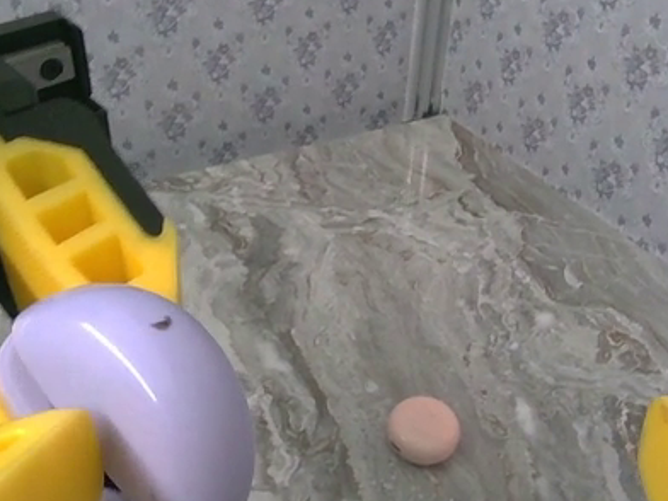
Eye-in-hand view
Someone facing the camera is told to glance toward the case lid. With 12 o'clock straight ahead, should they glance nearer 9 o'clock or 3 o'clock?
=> 3 o'clock
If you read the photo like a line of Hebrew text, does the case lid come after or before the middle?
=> after
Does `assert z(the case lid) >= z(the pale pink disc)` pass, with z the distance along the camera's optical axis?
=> no
